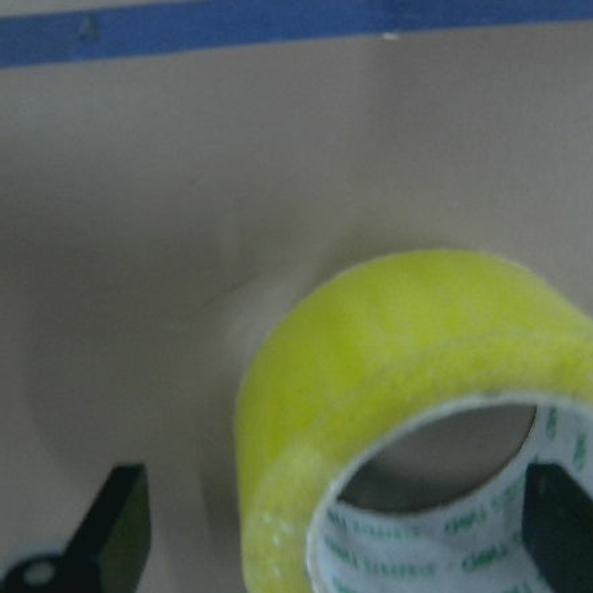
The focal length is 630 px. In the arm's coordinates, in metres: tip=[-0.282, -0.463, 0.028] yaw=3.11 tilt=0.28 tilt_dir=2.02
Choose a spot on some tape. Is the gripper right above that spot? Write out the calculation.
Tape: pixel (417, 338)
Where the gripper would land: (315, 401)
Error right in the picture ≈ 0.015 m
Error up in the picture ≈ 0.042 m
Picture right, in the arm's axes = (cos(yaw), sin(yaw)) = (cos(3.11), sin(3.11)) = (-1.000, 0.032)
Picture up, in the arm's axes = (-sin(yaw), cos(yaw)) = (-0.032, -1.000)
Move = error right · picture right + error up · picture up = 0.015 · (-1.000, 0.032) + 0.042 · (-0.032, -1.000) = (-0.016, -0.042) m
Target = tip + move = (-0.282, -0.463) + (-0.016, -0.042) = (-0.298, -0.505) m
Distance to move = √((-0.016)² + (-0.042)²) = 0.045 m
Lined up (within 0.02 m)? 0.045 ≥ 0.02, so no
